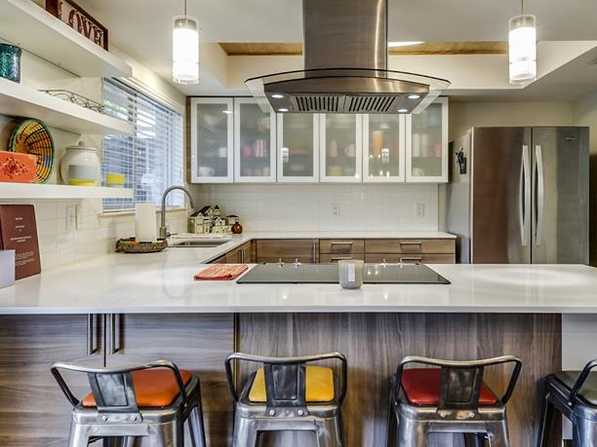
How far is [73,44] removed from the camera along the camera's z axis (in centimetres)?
207

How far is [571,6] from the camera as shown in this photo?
2.11 m

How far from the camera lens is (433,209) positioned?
14.9 feet

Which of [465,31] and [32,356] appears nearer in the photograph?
[32,356]

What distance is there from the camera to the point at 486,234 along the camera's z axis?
11.7 feet

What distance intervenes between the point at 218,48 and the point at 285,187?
145 centimetres

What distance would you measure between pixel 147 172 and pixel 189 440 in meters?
2.23

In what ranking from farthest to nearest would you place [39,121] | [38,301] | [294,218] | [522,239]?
[294,218] → [522,239] → [39,121] → [38,301]

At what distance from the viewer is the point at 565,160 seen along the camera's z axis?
11.4 ft

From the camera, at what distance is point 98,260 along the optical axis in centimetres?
279

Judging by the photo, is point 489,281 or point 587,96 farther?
point 587,96

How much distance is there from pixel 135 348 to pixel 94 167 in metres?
0.93

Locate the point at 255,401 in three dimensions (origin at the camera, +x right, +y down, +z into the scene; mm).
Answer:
(-123, 539, 1541)

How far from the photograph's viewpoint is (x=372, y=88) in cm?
188

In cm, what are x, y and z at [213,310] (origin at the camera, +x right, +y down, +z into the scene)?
(-26, 27, 159)

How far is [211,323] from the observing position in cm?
184

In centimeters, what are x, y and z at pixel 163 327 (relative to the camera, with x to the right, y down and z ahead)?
(-47, 37, 185)

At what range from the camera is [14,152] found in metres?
2.00

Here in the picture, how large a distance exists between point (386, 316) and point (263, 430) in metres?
0.57

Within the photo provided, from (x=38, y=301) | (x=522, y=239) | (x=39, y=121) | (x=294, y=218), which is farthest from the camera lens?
(x=294, y=218)

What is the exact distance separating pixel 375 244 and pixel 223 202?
1564mm

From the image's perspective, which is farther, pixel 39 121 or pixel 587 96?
pixel 587 96

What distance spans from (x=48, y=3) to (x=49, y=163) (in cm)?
68
